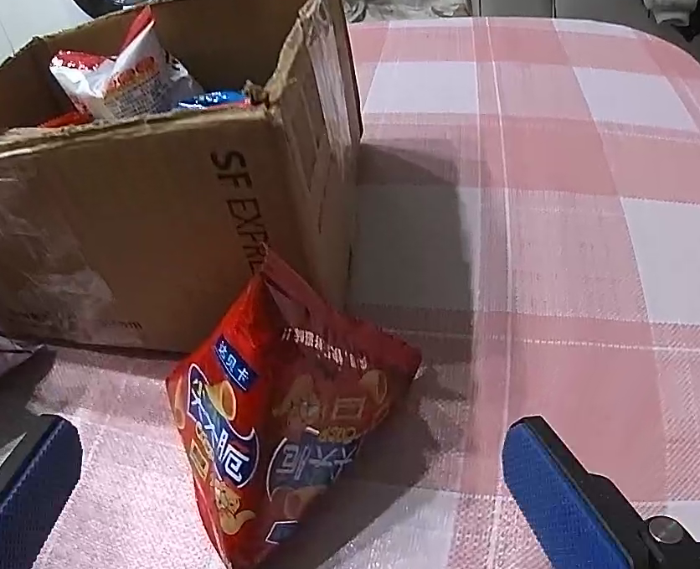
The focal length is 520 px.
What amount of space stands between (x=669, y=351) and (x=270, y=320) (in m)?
0.18

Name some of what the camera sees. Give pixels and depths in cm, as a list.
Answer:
- red packet (285, 437): 14.9 cm

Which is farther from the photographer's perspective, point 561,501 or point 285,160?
point 285,160

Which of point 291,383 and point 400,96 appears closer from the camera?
point 291,383

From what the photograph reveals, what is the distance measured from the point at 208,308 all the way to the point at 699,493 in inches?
8.42

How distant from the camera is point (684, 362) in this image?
19.8 centimetres

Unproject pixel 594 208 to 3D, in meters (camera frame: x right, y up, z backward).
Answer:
(0.141, 0.043, -0.269)

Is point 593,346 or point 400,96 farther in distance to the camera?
point 400,96

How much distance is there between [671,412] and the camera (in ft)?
0.60

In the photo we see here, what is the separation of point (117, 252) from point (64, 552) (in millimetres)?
131

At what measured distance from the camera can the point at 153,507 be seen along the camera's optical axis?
18.6cm

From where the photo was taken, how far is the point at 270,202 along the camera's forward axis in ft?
0.50

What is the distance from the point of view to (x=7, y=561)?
6.5 cm

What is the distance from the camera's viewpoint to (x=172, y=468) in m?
0.20

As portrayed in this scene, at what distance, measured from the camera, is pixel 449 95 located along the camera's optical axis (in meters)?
0.37

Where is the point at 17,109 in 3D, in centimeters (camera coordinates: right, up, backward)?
(-22.5, 12.1, -28.3)

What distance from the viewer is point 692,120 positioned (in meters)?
0.32

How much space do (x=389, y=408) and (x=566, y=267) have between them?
0.392 ft
